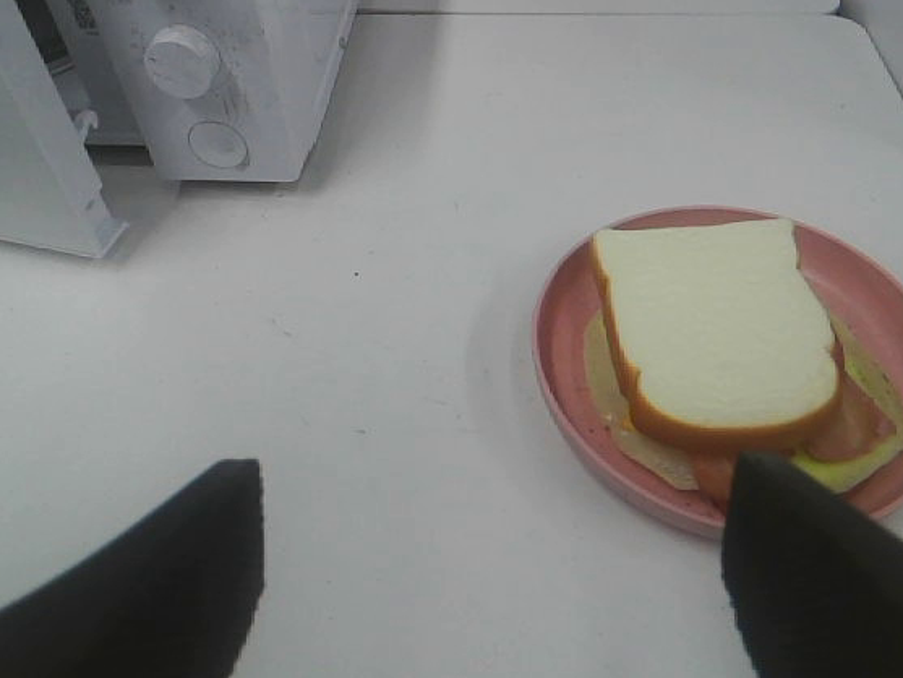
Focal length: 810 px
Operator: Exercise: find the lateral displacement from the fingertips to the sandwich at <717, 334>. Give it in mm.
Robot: 112 mm to the right
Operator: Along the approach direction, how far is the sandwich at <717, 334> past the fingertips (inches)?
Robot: approximately 9.9 in
